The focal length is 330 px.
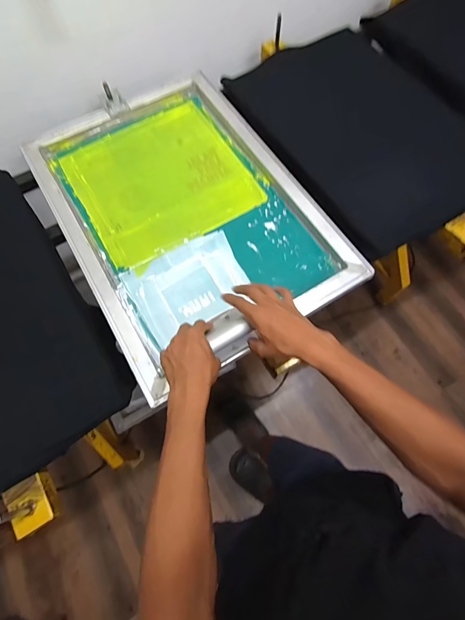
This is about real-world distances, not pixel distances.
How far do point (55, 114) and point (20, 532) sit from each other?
96.8 centimetres

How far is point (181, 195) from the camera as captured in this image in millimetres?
719

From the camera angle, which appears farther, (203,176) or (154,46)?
(154,46)

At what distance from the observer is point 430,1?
3.382 ft

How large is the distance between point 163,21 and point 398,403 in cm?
112.1

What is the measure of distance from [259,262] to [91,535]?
1222 millimetres

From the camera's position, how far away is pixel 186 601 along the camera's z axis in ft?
0.922

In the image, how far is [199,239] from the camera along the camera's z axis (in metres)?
0.675

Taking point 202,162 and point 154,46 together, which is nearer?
point 202,162

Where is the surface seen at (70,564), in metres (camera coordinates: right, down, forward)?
(-0.582, 0.911, 1.178)

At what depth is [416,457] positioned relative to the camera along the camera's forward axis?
0.368 meters

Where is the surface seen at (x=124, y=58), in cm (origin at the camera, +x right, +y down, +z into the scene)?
(-30.1, -70.0, 91.3)

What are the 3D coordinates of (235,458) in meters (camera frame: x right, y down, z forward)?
(0.012, 0.581, 1.284)

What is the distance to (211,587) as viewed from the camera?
1.011 ft

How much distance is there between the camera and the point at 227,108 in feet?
2.564

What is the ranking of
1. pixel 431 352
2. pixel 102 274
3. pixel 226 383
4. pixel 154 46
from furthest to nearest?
1. pixel 431 352
2. pixel 226 383
3. pixel 154 46
4. pixel 102 274

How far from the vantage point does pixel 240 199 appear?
0.710m

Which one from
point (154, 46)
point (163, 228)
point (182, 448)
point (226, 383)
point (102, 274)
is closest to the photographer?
point (182, 448)

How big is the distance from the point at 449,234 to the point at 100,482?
1376 millimetres

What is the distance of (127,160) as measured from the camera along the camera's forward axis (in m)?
0.756

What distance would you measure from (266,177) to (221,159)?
11.3 cm

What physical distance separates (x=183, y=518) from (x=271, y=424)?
1087 millimetres
